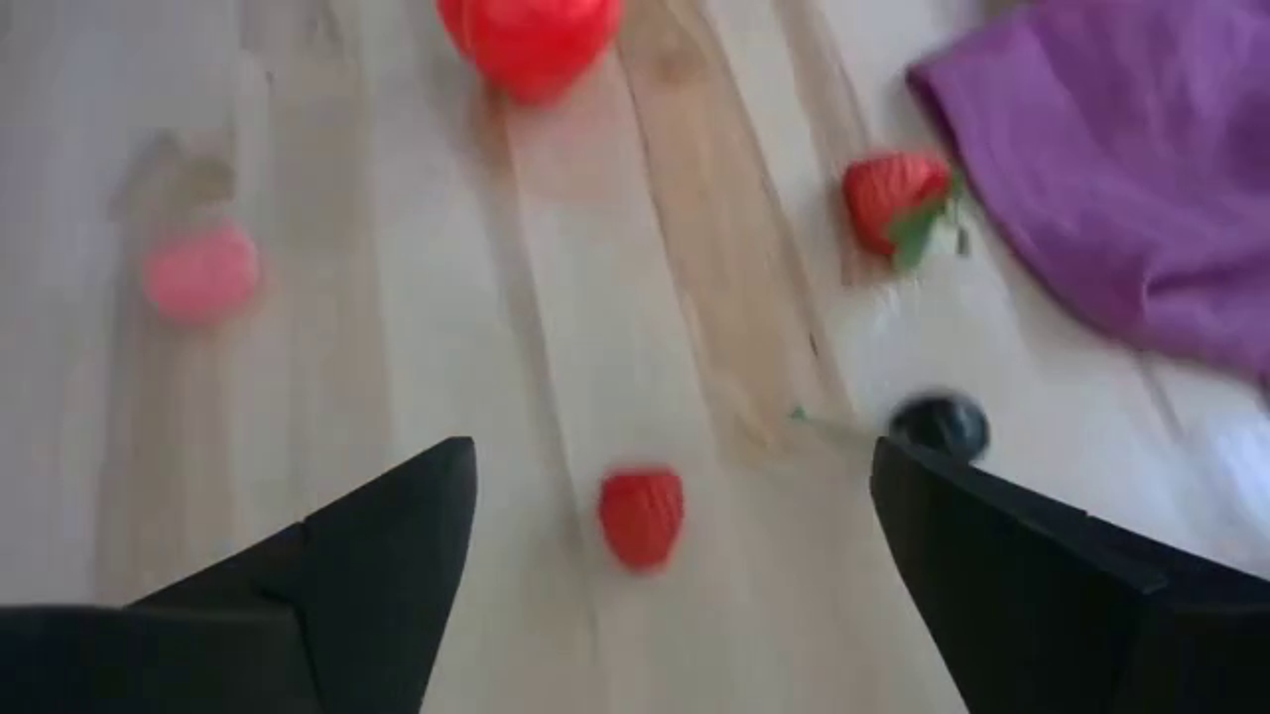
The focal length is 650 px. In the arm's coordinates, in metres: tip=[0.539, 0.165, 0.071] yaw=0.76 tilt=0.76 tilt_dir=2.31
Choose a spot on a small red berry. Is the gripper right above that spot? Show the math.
Small red berry: at (643, 518)
Where the gripper would land: (667, 518)
Offset right in the picture ≈ -0.006 m
Offset up in the picture ≈ -0.001 m
Picture right, in the arm's axes = (cos(yaw), sin(yaw)) = (cos(0.76), sin(0.76)) = (0.725, 0.689)
Picture up, in the arm's axes = (-sin(yaw), cos(yaw)) = (-0.689, 0.725)
Move = offset right × picture right + offset up × picture up = -0.006 × (0.725, 0.689) + (-0.001) × (-0.689, 0.725) = (-0.004, -0.005) m
Goal = tip + move = (0.539, 0.165) + (-0.004, -0.005) = (0.535, 0.160) m
Length of the move = √((-0.004)² + (-0.005)²) = 0.006 m
Lined up (within 0.02 m)? 0.006 < 0.02, so yes
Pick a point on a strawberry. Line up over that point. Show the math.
Strawberry: at (895, 199)
Where the gripper would land: (667, 518)
Offset right in the picture ≈ 0.071 m
Offset up in the picture ≈ 0.095 m
Picture right, in the arm's axes = (cos(yaw), sin(yaw)) = (cos(0.76), sin(0.76)) = (0.725, 0.689)
Picture up, in the arm's axes = (-sin(yaw), cos(yaw)) = (-0.689, 0.725)
Move = offset right × picture right + offset up × picture up = 0.071 × (0.725, 0.689) + 0.095 × (-0.689, 0.725) = (-0.014, 0.118) m
Goal = tip + move = (0.539, 0.165) + (-0.014, 0.118) = (0.525, 0.283) m
Length of the move = √((-0.014)² + 0.118²) = 0.119 m
Lined up already (within 0.02 m)? 0.119 ≥ 0.02, so no
